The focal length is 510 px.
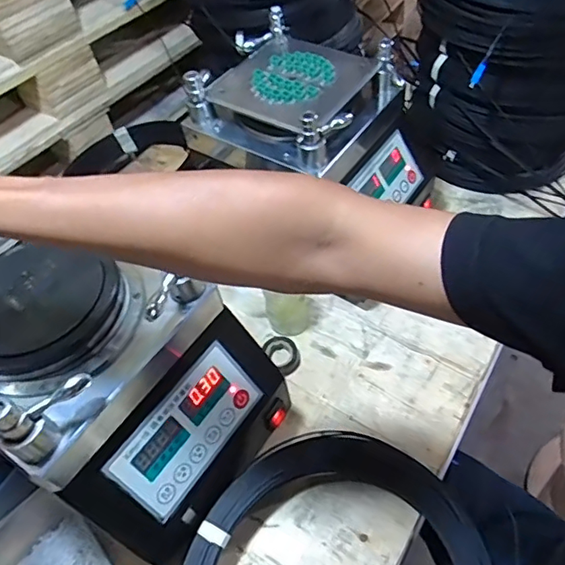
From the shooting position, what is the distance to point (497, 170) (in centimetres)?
80.9

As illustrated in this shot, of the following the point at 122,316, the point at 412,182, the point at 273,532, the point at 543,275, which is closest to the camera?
the point at 543,275

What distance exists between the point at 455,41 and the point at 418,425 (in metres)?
0.539

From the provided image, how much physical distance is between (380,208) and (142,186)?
0.488ft

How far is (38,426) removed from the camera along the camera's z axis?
1.329 feet

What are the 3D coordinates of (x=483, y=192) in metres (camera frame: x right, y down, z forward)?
(0.350, -0.157, 0.852)

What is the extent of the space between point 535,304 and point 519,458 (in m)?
1.249

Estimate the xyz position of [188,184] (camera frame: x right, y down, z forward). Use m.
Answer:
(-0.058, -0.061, 0.317)

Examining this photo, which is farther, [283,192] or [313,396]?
[313,396]

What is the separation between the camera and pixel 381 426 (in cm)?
64.4

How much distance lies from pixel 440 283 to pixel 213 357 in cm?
31.4

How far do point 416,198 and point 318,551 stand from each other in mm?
504

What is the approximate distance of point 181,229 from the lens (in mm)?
312

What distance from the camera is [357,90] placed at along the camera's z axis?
65.0 cm

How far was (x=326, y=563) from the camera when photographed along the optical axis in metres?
0.564

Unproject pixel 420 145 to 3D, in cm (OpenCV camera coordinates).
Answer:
(24.6, -24.3, 87.5)

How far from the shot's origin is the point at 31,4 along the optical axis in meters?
0.830

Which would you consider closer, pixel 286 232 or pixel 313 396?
pixel 286 232

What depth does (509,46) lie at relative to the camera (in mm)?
657

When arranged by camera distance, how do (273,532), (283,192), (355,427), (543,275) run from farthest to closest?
(355,427) > (273,532) > (283,192) > (543,275)

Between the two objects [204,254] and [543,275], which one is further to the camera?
[204,254]

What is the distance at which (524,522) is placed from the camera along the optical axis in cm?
61.7

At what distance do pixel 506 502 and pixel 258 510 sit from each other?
1.012ft
